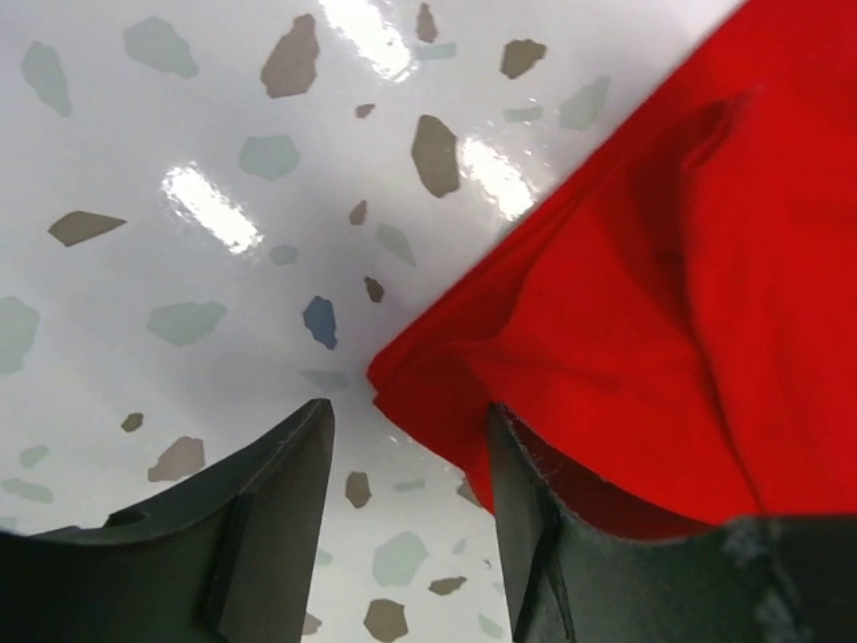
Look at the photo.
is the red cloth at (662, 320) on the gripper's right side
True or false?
true
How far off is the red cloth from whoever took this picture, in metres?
approx. 0.160m
